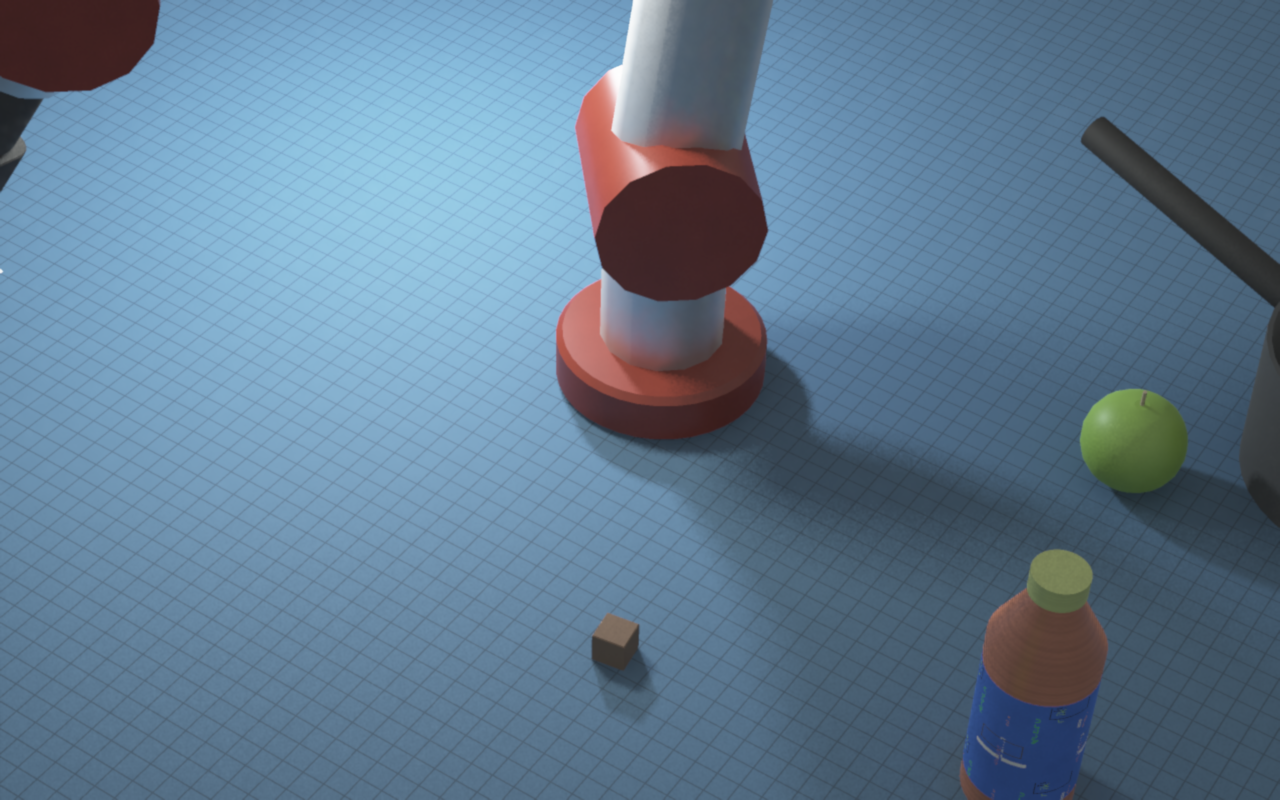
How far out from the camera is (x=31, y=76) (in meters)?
1.206

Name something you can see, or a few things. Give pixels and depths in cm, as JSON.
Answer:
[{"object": "cube", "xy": [615, 641], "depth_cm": 131.6}]

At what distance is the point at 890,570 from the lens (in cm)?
139.0

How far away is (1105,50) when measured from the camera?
179.3 cm

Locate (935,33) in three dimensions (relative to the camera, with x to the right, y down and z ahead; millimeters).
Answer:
(220, -273, 1803)

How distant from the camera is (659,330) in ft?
4.714

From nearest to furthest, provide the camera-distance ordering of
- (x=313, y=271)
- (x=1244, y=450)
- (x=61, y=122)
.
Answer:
(x=1244, y=450)
(x=313, y=271)
(x=61, y=122)

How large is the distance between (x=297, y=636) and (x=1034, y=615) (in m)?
0.415

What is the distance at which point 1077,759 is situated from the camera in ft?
4.055

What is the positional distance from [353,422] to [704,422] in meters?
0.213

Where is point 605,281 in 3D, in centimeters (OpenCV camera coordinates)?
(-2.1, -7.1, 144.6)

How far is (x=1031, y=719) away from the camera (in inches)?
47.23

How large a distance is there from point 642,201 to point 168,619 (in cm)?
35.2

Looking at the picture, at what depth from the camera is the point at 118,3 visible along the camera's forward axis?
1184mm

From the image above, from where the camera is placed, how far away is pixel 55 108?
1.698 metres

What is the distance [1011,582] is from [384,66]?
64.0 centimetres

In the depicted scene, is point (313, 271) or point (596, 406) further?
point (313, 271)

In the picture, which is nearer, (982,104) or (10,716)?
(10,716)
